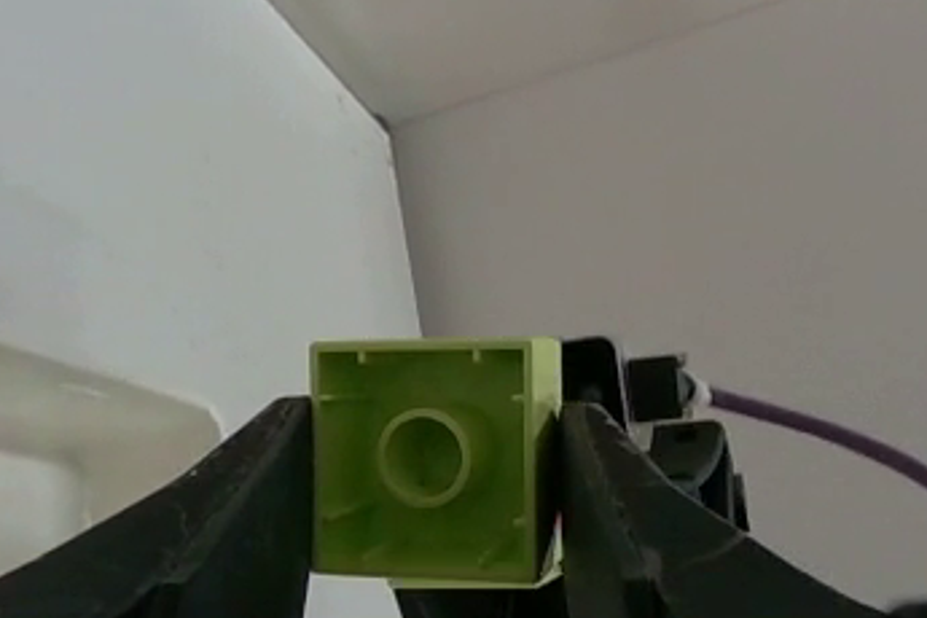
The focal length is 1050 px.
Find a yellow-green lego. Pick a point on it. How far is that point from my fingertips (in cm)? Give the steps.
Where the fingertips would meet: pixel (453, 422), depth ~ 14.9 cm
Yellow-green lego: pixel (431, 425), depth ~ 14.3 cm
Forward = object depth - fingertip depth = 14.3 - 14.9 = -0.6 cm
Right of the fingertips ~ -0.3 cm
Down from the fingertips ~ 0.0 cm
Total distance = sqrt(forward**2 + right**2 + down**2) = sqrt((-0.6)**2 + (-0.3)**2 + 0.0**2) = 0.7 cm
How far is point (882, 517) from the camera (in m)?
0.784
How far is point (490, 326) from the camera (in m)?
0.928
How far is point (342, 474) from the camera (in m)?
0.141
